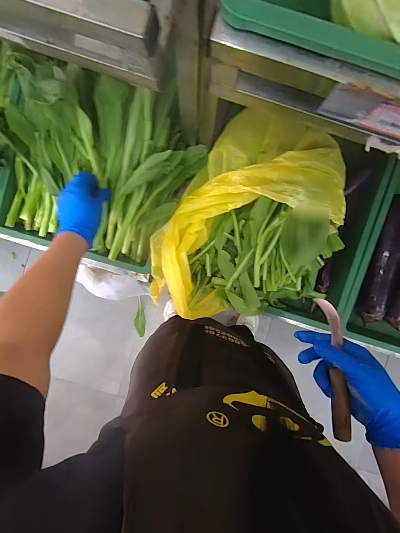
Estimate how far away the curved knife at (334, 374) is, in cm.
37.1
